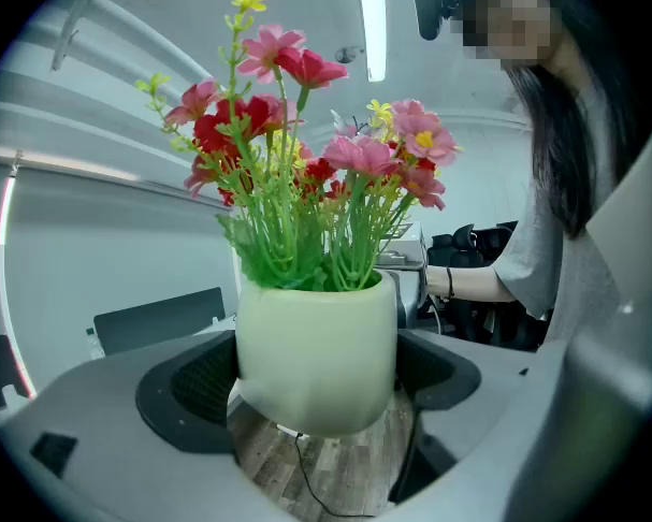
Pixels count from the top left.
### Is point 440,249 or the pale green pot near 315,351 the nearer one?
The pale green pot near 315,351 is the nearer one.

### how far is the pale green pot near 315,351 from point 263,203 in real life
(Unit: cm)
It's about 6.5 centimeters.

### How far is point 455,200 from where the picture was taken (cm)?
157.5 centimeters from the camera.

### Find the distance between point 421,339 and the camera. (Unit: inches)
Roughly 2.7 inches.

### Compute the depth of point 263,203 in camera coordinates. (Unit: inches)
Somewhere near 2.6 inches.

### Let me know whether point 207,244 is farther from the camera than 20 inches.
yep

